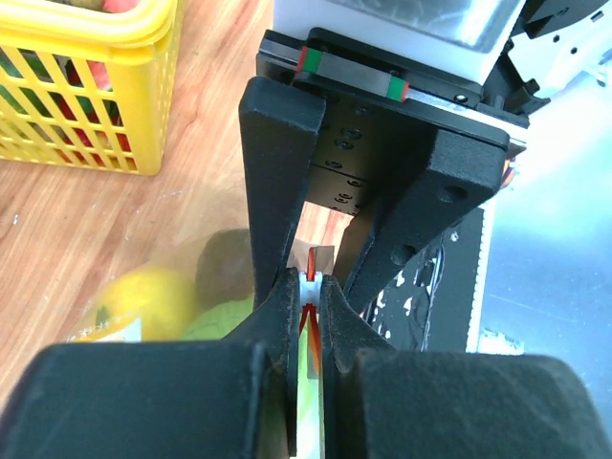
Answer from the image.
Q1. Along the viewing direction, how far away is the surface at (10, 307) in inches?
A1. 12.8

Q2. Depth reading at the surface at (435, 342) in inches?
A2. 16.4

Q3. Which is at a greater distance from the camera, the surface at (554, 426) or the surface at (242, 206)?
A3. surface at (242, 206)

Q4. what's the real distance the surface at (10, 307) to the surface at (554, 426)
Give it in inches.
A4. 16.3

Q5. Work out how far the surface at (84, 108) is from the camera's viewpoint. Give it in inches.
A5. 9.9

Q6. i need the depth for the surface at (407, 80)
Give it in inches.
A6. 3.8

